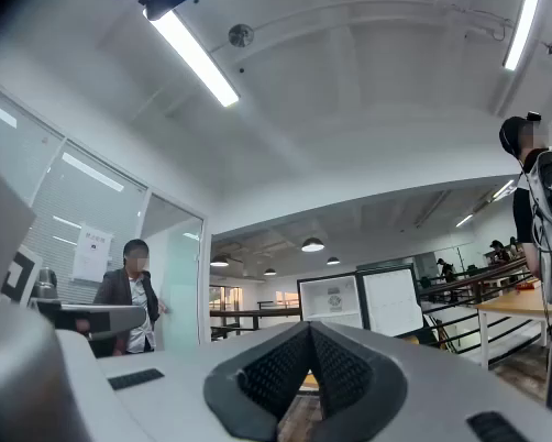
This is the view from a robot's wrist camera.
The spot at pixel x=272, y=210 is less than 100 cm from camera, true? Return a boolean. False
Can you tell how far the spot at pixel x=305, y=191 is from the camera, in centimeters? Its depth is about 217.9 cm.
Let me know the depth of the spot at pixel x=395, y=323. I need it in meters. Looks like 0.683 m.
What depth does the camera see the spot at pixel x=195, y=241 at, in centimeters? Roughly 241.3 cm from the viewpoint.
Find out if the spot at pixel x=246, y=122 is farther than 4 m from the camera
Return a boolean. False
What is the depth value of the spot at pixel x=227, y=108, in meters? Estimated at 2.353 m.
